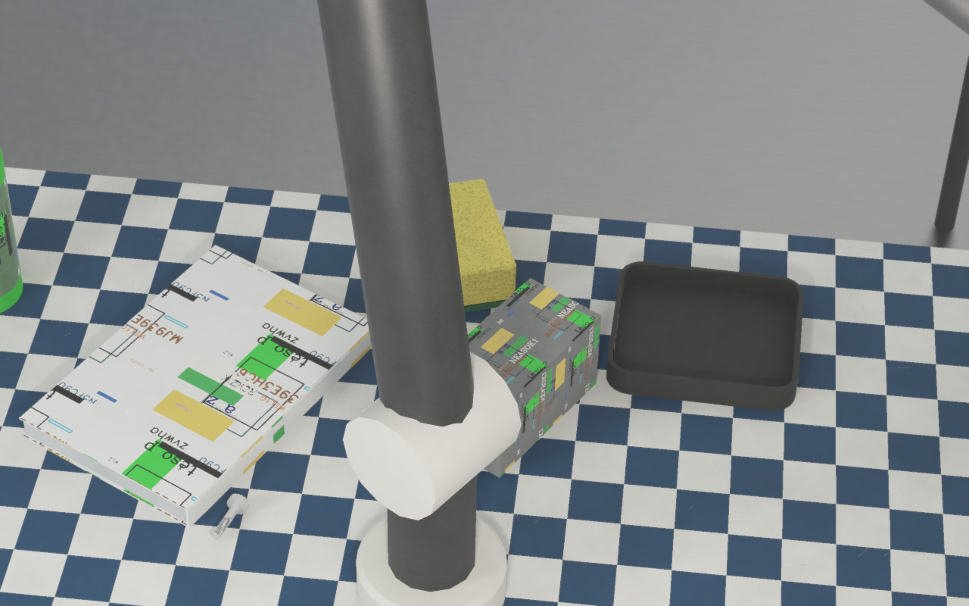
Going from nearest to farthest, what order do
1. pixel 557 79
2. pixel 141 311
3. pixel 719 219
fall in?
pixel 141 311
pixel 719 219
pixel 557 79

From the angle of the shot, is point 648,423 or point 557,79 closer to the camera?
point 648,423

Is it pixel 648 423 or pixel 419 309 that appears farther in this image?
pixel 648 423

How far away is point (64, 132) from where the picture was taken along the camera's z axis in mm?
3341

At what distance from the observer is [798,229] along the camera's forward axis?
126.83 inches

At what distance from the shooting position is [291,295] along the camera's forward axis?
67.44 inches

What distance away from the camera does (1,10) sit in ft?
11.63

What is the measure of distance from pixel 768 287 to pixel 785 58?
1811mm

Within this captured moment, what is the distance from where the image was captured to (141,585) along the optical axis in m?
1.54

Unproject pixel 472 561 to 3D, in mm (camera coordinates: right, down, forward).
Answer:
(-8, 166, 1499)

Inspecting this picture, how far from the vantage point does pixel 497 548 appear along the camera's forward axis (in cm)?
151.9

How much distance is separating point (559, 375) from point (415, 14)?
1.461 feet

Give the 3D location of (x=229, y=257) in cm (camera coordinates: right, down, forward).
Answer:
(-19.0, -3.4, 174.2)

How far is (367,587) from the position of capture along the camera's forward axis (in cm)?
149.7

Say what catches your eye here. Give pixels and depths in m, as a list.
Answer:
- tray (706, 335): 1.713 m

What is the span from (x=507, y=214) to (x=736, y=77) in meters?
1.71

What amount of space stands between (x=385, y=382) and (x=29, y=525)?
327mm

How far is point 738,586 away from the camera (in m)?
1.54
